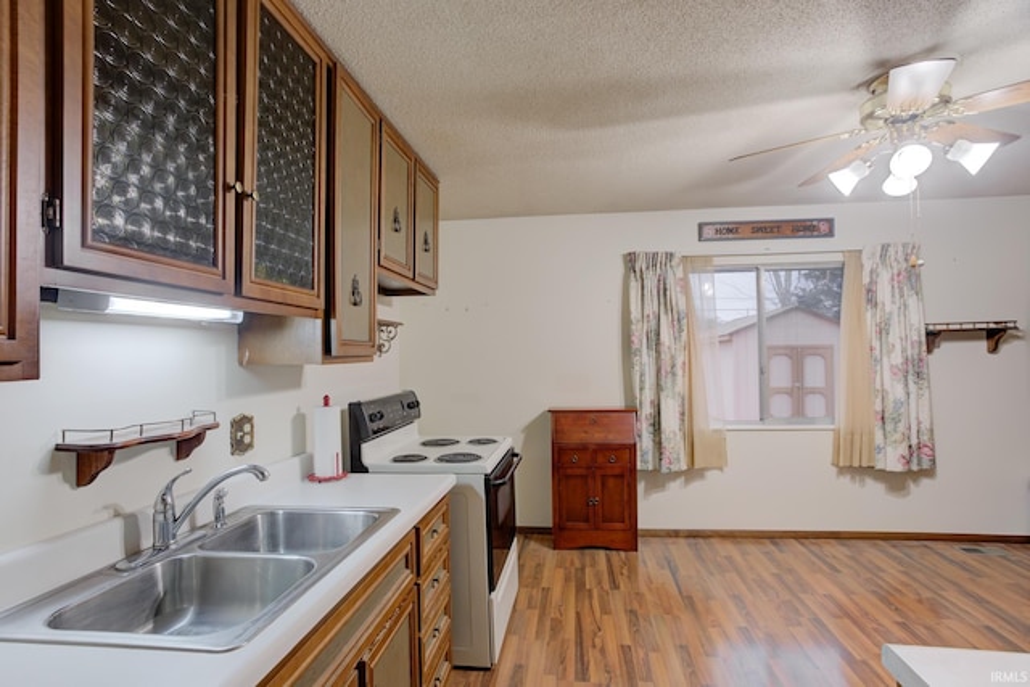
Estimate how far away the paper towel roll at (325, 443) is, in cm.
213.1
